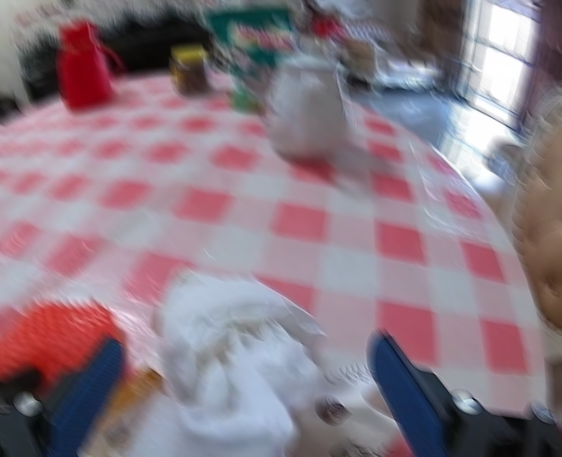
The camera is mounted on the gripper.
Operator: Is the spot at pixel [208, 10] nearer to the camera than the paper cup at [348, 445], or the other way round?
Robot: The paper cup at [348, 445].
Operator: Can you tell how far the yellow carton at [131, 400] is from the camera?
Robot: ~14.1 cm.
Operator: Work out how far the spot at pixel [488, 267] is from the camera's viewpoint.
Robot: ~30.2 cm.
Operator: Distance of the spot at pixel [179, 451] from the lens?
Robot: ~10.8 cm.
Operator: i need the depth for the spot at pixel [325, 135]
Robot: ~40.0 cm.
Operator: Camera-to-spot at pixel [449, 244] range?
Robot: ~32.6 cm.
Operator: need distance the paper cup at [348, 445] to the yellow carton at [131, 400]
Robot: ~12.3 cm.
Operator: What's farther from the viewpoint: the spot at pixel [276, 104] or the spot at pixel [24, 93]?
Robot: The spot at pixel [24, 93].
